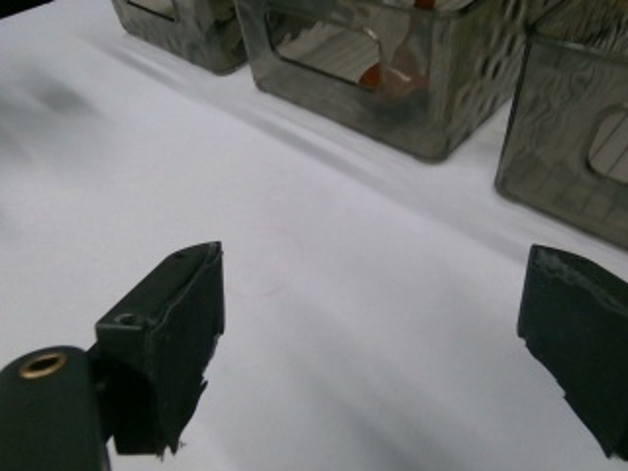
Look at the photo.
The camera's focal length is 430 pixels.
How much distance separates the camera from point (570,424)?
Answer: 13.2 centimetres or so.
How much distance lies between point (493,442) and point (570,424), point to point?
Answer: Somewhere around 2.5 centimetres.
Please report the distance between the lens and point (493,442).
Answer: Looks like 13.2 centimetres.
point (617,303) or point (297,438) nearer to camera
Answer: That's point (617,303).
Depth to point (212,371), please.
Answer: Close to 16.2 centimetres.
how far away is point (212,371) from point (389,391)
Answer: I'd say 6.6 centimetres.
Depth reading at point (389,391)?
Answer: About 14.8 centimetres.
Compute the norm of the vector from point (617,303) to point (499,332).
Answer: About 9.1 centimetres apart.
